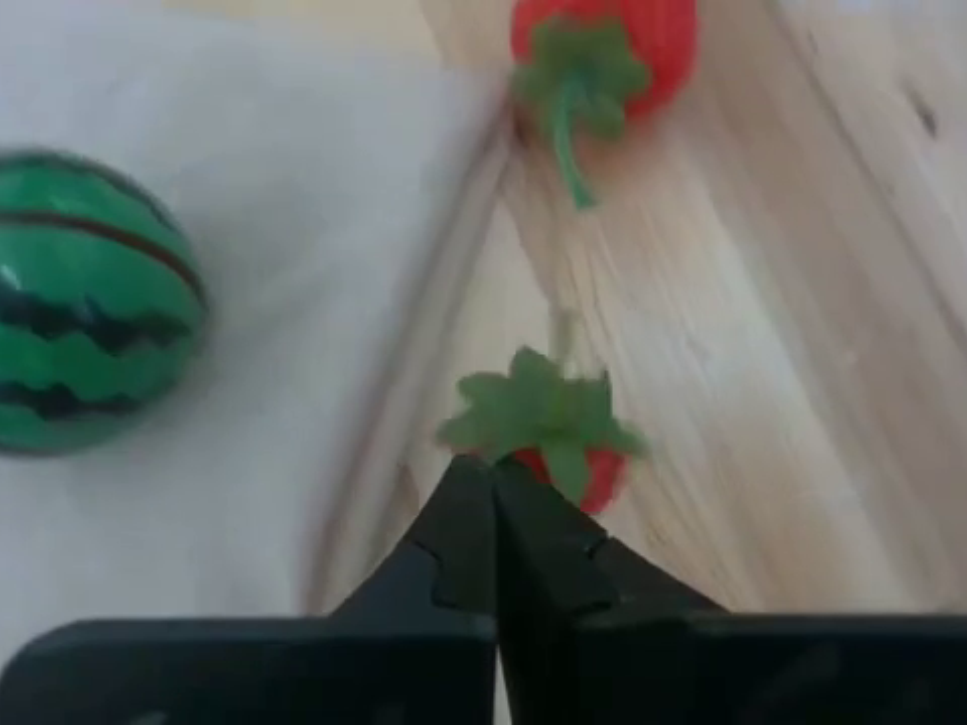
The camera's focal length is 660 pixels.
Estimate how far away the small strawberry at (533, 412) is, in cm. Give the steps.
Actual size ≈ 4.1 cm
Edges: (461, 378), (627, 457)
Size in the image = √((627 − 461)² + (457 − 378)²) = 184 px
Distance = focal length × actual size / size in the image = 660 × 4.1 / 184 = 14.7 cm
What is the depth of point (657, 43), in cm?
13.0
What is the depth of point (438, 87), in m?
0.153
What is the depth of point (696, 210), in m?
0.152
